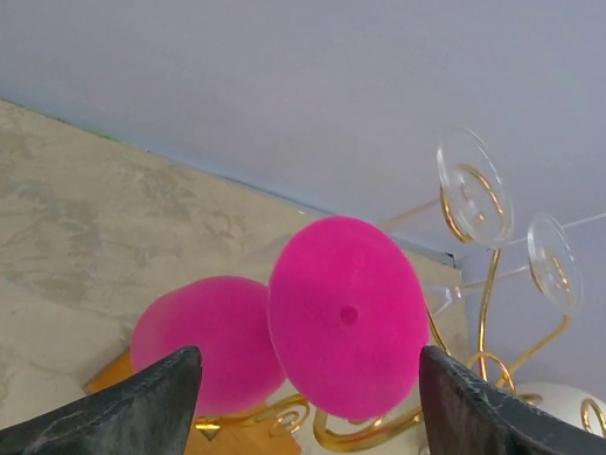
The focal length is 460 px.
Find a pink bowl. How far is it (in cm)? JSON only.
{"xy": [216, 316], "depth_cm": 22.1}
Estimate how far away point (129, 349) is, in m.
0.41
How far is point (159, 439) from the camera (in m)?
0.11
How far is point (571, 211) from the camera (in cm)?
74.0
